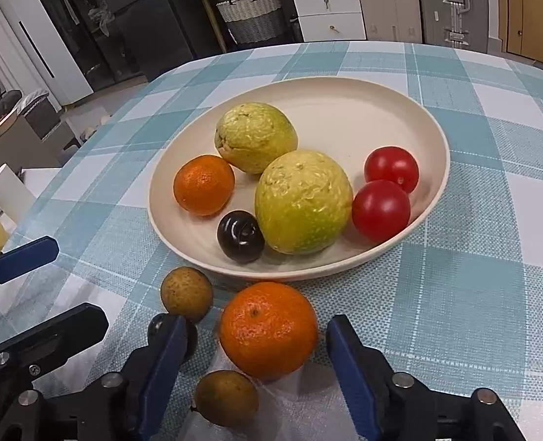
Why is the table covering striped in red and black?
It isn't red and black; the covering has a blue-green and white checked pattern.
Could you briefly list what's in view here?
Bowl, assorted fruit, checked tablecloth, black gripper fingers
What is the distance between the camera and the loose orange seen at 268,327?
105 mm
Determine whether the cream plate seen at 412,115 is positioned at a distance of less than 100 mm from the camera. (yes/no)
no
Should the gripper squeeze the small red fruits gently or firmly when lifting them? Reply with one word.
Gently
